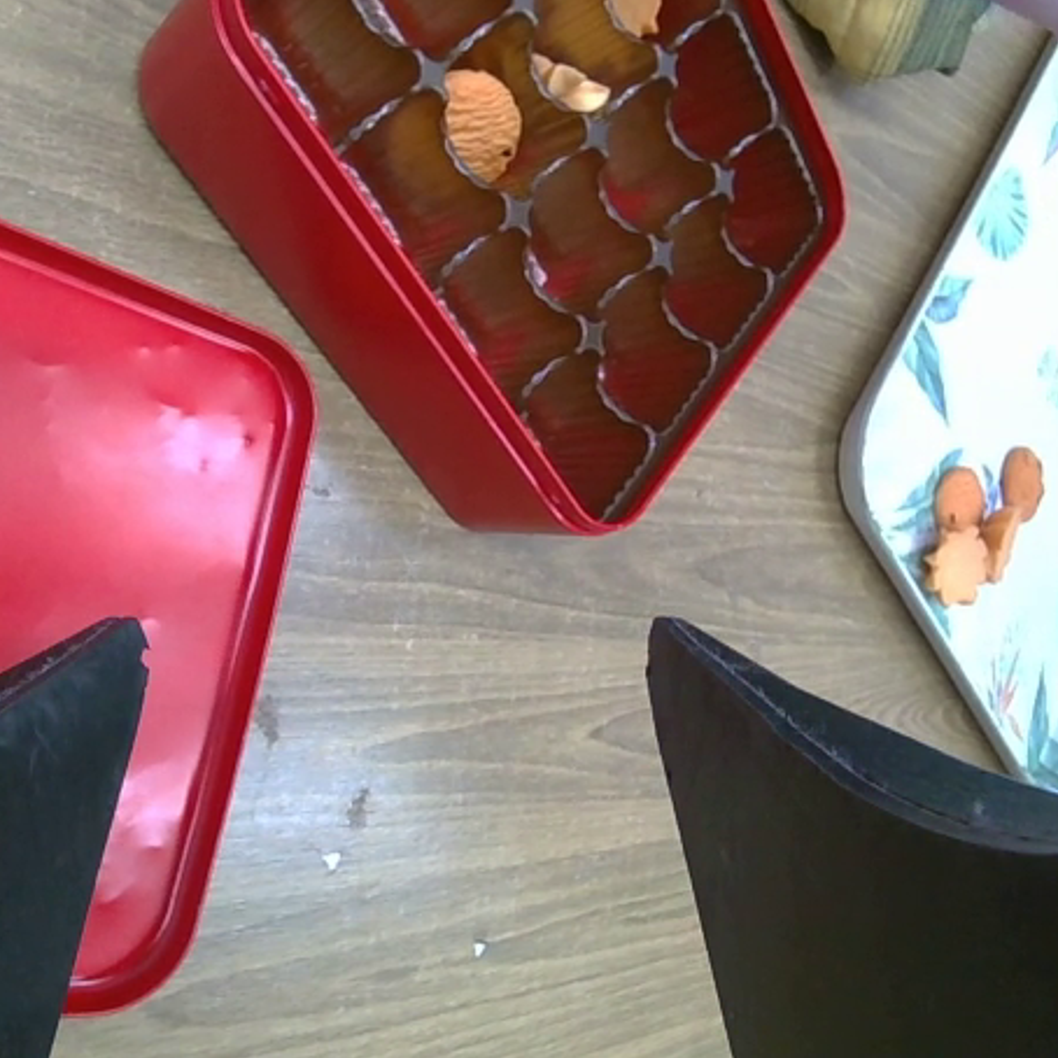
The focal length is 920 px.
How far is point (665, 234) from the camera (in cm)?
30.6
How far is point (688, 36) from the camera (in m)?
0.305
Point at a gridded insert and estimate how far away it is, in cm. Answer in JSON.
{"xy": [604, 278], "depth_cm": 30.0}
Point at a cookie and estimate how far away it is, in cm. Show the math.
Position in the image: (1024, 467)
Edges: (1023, 448), (1023, 520)
Span in pixels = 520 - 448 = 72 px
True span ≈ 4.1 cm
Distance = focal length · true span / span in pixels = 920 · 4.1 / 72 = 52.4 cm
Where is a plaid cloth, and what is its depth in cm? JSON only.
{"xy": [896, 12], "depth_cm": 39.0}
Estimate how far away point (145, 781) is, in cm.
24.6
